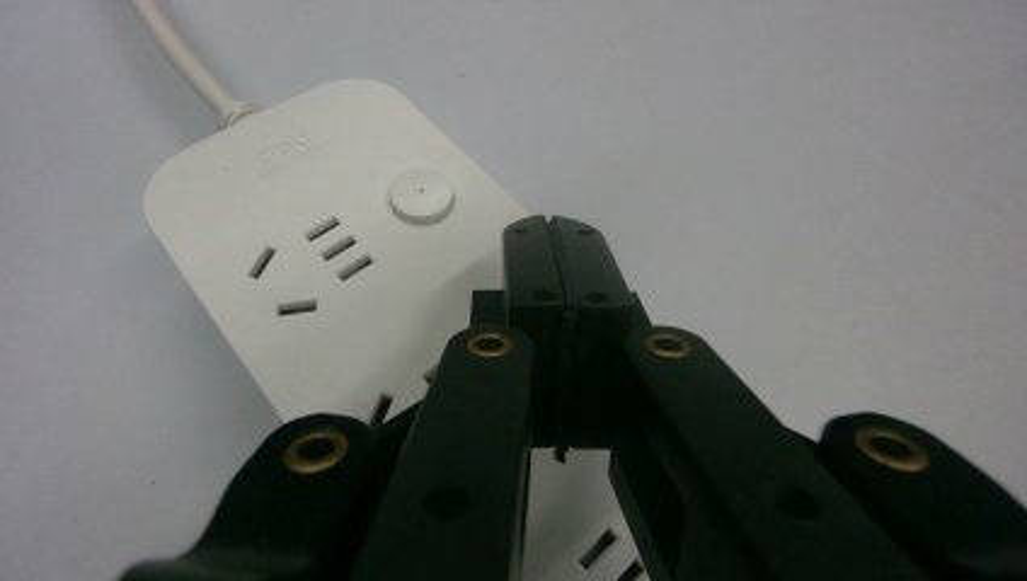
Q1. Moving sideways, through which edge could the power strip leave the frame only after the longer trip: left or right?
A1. Right

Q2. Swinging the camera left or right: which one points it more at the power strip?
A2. Left

